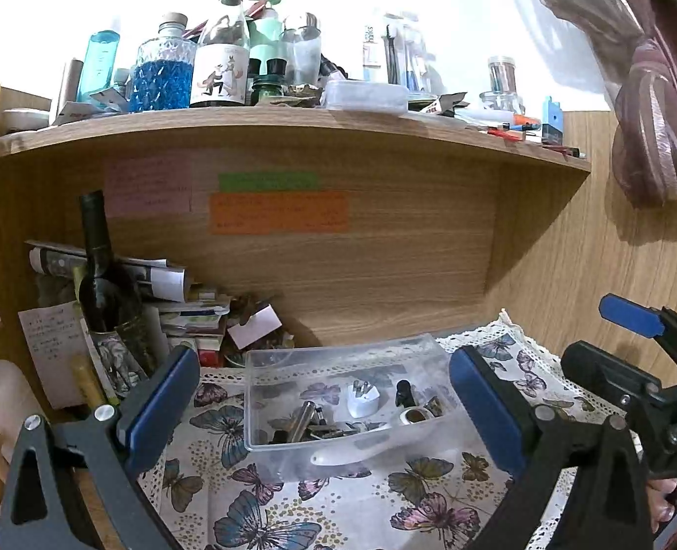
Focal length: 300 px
Depth estimate for point (70, 254), please. Give it in centimetres. Digits only.
=> 24.1
Tell me which of point (112, 177) and point (247, 479) is more distant from the lens.
=> point (112, 177)
Can the camera see the silver metal cylinder right now?
=> Yes
Tell me the distance from the viewpoint to the shelf at (275, 124). Give it in centimetres. Digits only.
=> 20.0
Could you estimate how far the white plug adapter is from the camera? Give it in centimetres. Digits only.
=> 35.3
